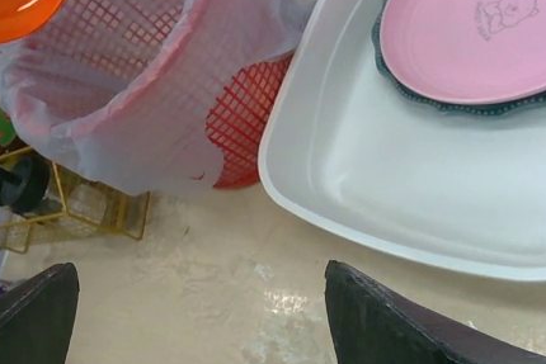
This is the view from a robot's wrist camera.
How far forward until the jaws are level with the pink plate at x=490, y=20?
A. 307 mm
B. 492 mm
A
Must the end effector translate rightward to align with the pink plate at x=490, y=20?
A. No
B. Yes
B
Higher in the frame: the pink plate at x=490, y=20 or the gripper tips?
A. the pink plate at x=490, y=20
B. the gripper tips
A
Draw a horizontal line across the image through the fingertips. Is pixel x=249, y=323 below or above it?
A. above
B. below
B
